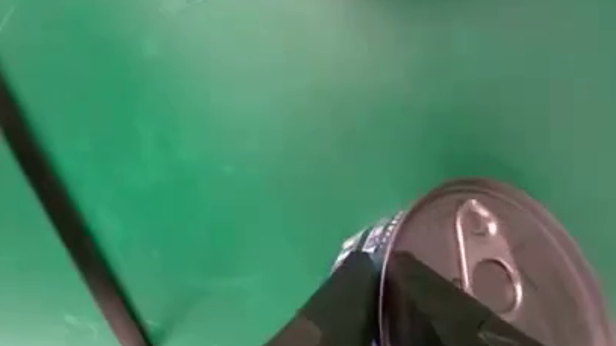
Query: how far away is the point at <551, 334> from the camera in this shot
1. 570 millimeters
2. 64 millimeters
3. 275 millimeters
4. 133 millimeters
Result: 4
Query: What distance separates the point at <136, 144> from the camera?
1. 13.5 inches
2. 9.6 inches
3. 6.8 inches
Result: 3
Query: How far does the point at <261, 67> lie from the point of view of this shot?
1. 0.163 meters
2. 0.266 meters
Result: 1
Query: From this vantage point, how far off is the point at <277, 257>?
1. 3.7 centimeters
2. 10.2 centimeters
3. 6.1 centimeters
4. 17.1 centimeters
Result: 4
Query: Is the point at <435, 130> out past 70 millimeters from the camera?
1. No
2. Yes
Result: 2
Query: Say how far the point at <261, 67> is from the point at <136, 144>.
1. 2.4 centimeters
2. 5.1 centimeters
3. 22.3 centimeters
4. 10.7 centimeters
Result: 2
